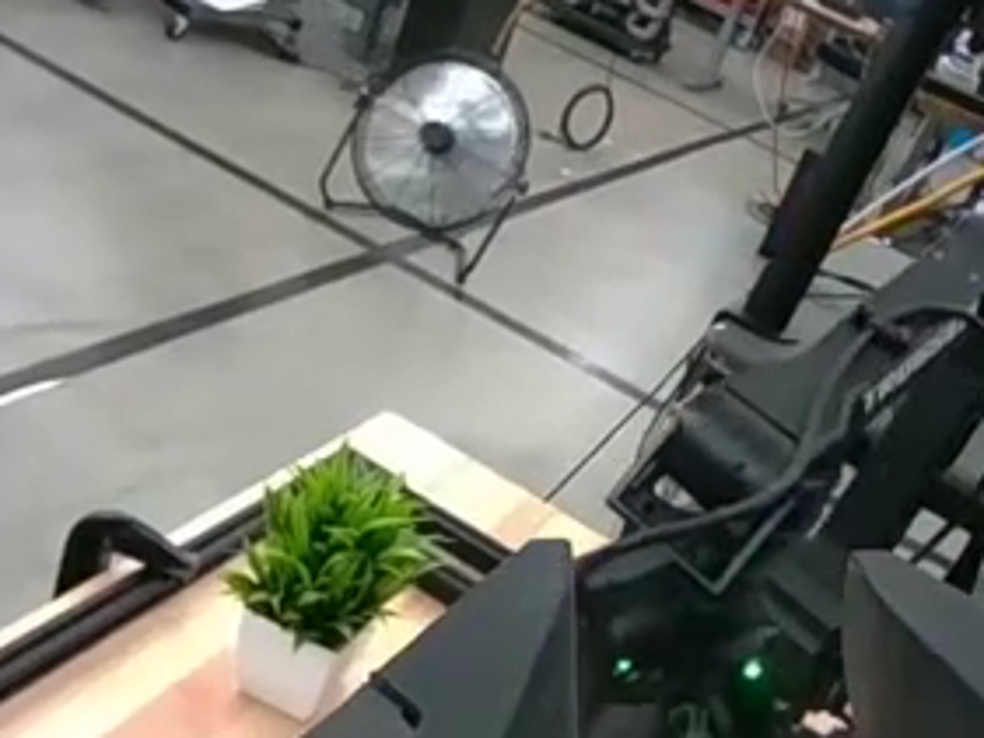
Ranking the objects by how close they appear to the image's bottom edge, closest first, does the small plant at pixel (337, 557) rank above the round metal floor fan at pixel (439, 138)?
Yes

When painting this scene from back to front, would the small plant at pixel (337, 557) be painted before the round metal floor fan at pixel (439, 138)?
No

